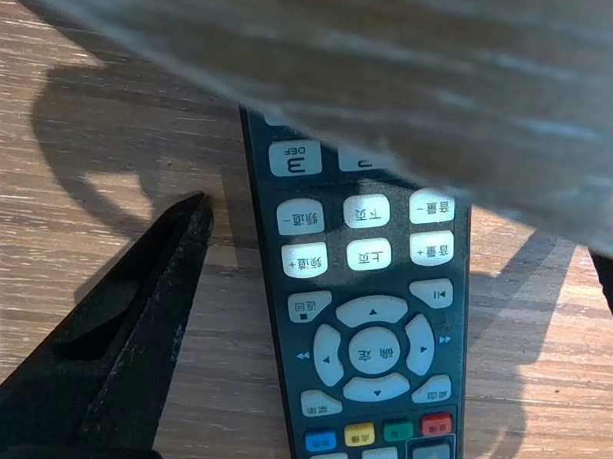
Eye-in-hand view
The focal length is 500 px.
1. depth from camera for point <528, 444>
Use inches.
6.1 inches
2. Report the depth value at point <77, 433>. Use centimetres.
6.7 centimetres
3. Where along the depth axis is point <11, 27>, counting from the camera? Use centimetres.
11.9 centimetres
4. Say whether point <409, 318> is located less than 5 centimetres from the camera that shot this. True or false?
false
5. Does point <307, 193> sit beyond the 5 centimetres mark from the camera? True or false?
true
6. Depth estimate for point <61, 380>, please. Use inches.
3.0 inches
